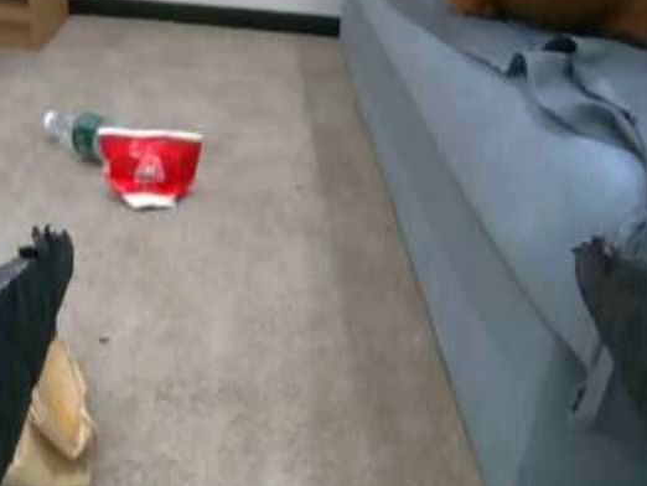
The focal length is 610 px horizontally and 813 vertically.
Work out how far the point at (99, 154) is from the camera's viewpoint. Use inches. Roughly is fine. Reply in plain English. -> The point at (99, 154) has a depth from the camera of 41in.
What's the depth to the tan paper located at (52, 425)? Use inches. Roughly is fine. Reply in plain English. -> The tan paper located at (52, 425) sits 22in from the camera.
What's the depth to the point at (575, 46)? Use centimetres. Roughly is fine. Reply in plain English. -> In this image, the depth of the point at (575, 46) is roughly 57cm.
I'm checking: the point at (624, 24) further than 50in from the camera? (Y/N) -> N.
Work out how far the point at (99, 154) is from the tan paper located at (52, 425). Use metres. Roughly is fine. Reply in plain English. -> distance from the point at (99, 154) to the tan paper located at (52, 425) is roughly 0.57m
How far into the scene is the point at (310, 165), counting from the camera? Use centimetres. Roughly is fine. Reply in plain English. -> The point at (310, 165) lies at roughly 119cm from the camera.
